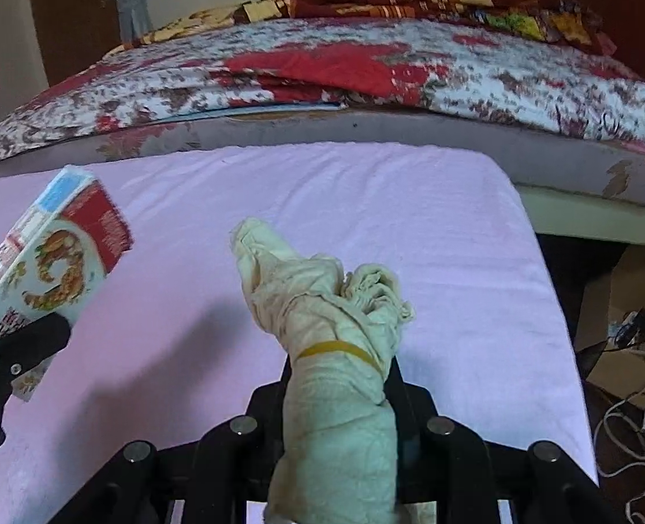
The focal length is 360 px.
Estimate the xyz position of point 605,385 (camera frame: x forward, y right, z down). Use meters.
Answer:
(0.553, 0.613, 0.270)

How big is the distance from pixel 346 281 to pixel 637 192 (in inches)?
25.71

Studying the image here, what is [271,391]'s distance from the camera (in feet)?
0.300

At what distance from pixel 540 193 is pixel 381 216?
0.349 meters

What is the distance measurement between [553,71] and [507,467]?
0.721 m

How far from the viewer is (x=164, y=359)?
0.237 meters

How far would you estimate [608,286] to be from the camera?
656 millimetres

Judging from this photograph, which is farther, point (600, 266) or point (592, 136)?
point (600, 266)

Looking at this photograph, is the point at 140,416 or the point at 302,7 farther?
the point at 302,7

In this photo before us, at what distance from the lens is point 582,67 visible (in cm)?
60.0

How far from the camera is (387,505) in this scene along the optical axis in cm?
6.0

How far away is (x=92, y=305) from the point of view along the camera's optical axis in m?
0.277

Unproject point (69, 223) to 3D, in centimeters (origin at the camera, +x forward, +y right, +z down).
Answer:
(12.6, -11.2, -1.7)

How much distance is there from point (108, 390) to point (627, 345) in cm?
92.0

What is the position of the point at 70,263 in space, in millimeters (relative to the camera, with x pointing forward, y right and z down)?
(130, -114, 0)

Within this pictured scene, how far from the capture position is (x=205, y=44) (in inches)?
28.52

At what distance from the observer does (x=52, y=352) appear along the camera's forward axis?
0.413ft

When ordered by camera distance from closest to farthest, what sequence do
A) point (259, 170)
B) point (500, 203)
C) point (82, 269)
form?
point (82, 269), point (500, 203), point (259, 170)

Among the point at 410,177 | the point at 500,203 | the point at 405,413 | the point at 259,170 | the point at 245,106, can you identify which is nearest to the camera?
the point at 405,413

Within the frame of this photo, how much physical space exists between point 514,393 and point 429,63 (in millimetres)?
457

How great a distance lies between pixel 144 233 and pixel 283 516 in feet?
1.133

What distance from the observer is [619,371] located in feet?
1.716
